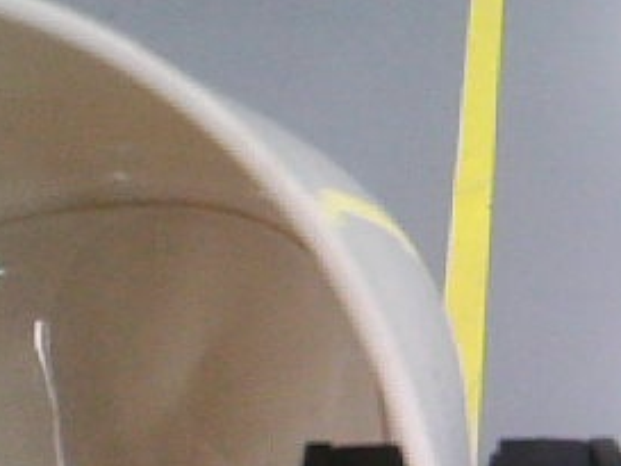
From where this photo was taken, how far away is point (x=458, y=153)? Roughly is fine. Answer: It's about 1.59 metres away.
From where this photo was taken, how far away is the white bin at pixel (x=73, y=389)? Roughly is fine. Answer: It's about 0.21 metres away.
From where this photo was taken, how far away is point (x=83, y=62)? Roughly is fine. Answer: It's about 0.15 metres away.
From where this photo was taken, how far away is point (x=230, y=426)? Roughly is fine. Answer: It's about 0.21 metres away.
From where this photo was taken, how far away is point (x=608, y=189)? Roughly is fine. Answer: It's about 1.51 metres away.
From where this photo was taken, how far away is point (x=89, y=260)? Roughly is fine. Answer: It's about 0.20 metres away.
